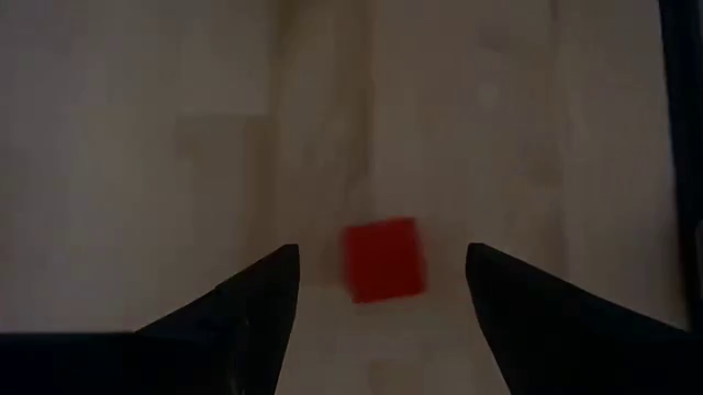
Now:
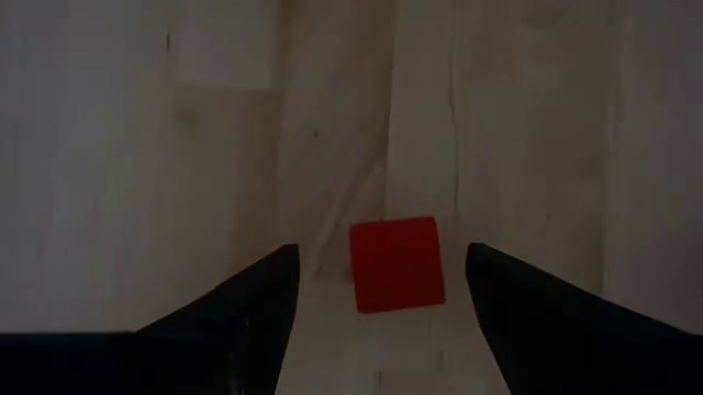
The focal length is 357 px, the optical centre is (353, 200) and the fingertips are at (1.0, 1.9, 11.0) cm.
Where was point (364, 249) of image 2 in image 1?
[356, 248]
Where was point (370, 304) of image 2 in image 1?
[363, 295]
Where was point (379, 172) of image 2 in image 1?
[365, 182]
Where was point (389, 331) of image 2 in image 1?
[380, 320]
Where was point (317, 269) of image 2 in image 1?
[316, 267]
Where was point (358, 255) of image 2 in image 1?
[351, 253]
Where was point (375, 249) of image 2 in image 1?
[366, 244]
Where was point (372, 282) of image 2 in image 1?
[365, 277]
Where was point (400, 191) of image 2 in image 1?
[384, 198]
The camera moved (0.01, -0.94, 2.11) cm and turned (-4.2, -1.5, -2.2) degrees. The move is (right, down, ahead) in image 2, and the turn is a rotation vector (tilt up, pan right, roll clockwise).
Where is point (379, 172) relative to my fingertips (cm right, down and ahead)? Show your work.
Match in image 1: (365, 182)
Lens distortion: small
Without the rotation = (365, 182) rotated by (4.2, 1.5, 2.2) degrees = (376, 156)
Disparity in y = 156 - 172 = -16 px
Pixels from centre = 156 - 200 = -44 px
Depth = (focal length * move down - pixels from centre * move ahead) / disparity = (357 * (-0.94) - (-44) * 2.11) / (-16) = (-335.58 - (-92.84)) / (-16) = -242.74 / (-16) = 15.2 cm
Right of the camera = (x - centre x) * depth / focal length = (379 - 353) * 15.2 / 357 = 1.1 cm
Down from the camera = (y - centre y) * depth / focal length = (172 - 200) * 15.2 / 357 = -1.2 cm
From the fingertips = (right, down, depth) - fingertips = (1.1, -1.2, 15.2) - (1.0, 1.9, 11.0) = (0.1, -3.1, 4.2) cm
Between the fingers? no
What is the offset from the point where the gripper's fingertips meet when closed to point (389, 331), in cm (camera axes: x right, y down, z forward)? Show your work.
Match in image 1: (380, 320)
Lens distortion: small
Without the rotation = (380, 320) rotated by (4.2, 1.5, 2.2) degrees = (385, 293)
Disparity in y = 293 - 331 = -38 px
Pixels from centre = 293 - 200 = 93 px
Depth = (focal length * move down - pixels from centre * move ahead) / disparity = (357 * (-0.94) - 93 * 2.11) / (-38) = (-335.58 - 196.23) / (-38) = -531.81 / (-38) = 14.0 cm
Right of the camera = (x - centre x) * depth / focal length = (389 - 353) * 14.0 / 357 = 1.4 cm
Down from the camera = (y - centre y) * depth / focal length = (331 - 200) * 14.0 / 357 = 5.1 cm
From the fingertips = (right, down, depth) - fingertips = (1.4, 5.1, 14.0) - (1.0, 1.9, 11.0) = (0.4, 3.2, 3.0) cm
Between the fingers? no
